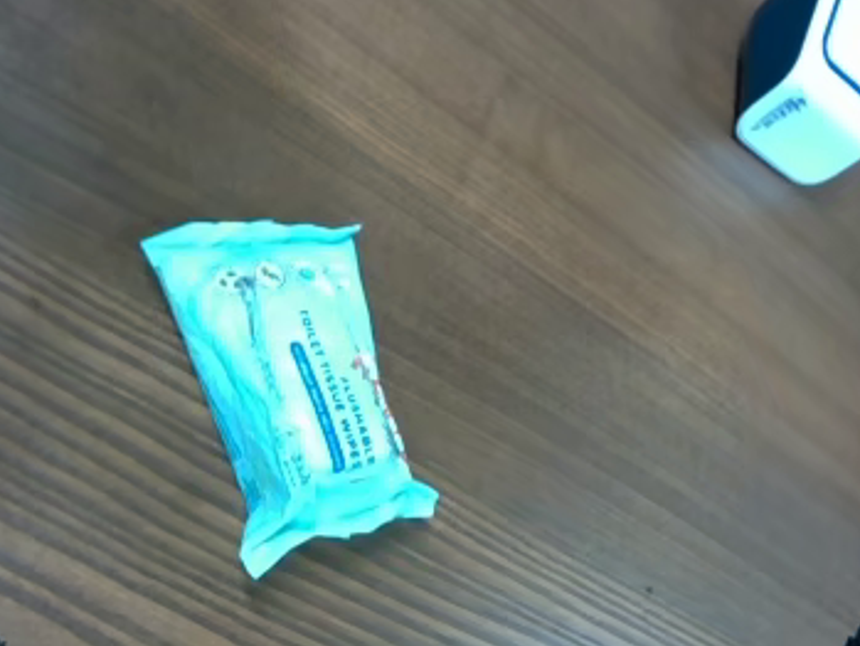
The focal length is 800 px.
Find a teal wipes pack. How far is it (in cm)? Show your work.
Position in the image: (262, 282)
Edges: (244, 222), (344, 537)
Apparent span = sqrt((344 - 244)^2 + (537 - 222)^2) = 330 px
True span ≈ 12.0 cm
Depth = focal length * true span / apparent span = 800 * 12.0 / 330 = 29.1 cm
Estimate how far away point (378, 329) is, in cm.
33.9
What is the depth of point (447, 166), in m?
0.384
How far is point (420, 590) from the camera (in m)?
0.319
